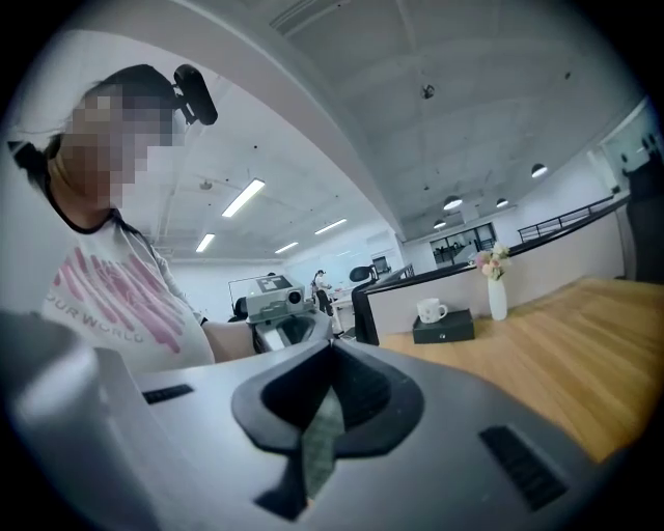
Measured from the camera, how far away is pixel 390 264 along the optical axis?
527.9 centimetres

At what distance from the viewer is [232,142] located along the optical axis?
2013 mm

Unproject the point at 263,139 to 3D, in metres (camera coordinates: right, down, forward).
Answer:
(-1.205, -2.125, 2.185)

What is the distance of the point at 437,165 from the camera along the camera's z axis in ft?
10.945

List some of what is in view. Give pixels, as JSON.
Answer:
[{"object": "pouch", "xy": [323, 437]}]

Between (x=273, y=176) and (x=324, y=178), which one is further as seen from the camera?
(x=324, y=178)

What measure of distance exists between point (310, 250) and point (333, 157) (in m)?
5.322

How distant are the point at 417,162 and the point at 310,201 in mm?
3114

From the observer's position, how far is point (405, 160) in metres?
3.155

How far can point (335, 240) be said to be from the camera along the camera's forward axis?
6.035m

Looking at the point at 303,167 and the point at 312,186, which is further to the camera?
the point at 312,186

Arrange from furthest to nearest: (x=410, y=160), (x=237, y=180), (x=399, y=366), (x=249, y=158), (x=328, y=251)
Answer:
(x=328, y=251) → (x=410, y=160) → (x=237, y=180) → (x=249, y=158) → (x=399, y=366)

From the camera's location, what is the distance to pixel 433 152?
9.641 ft

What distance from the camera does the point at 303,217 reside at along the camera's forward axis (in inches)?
203.06

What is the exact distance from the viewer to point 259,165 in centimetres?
271.1

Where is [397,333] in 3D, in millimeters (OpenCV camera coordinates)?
(340, 374, 730)

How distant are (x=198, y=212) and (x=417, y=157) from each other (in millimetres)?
5638

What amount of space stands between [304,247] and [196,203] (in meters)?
4.289
